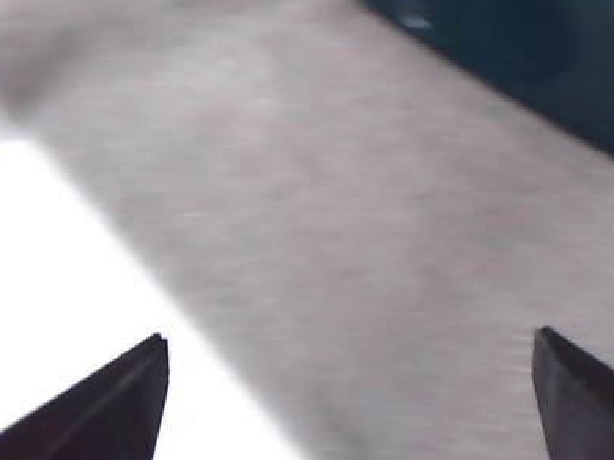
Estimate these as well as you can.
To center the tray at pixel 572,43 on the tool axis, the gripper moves 11.5 cm right and 0.7 cm up.
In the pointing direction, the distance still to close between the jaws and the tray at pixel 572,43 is 26.2 cm.
